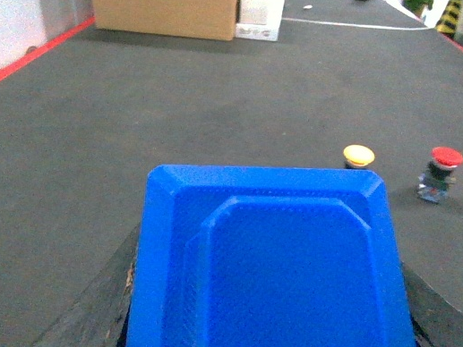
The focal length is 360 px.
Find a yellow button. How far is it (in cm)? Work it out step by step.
Location: (360, 156)
Endpoints: (343, 156), (374, 156)
Size in the image = 374 − 343 = 31 px
True size ≈ 4.1 cm
Distance = focal length × true size ÷ size in the image = 360 × 4.1 ÷ 31 = 47.6 cm
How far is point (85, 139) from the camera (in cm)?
64.8
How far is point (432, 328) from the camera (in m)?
0.063
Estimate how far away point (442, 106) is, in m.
0.832
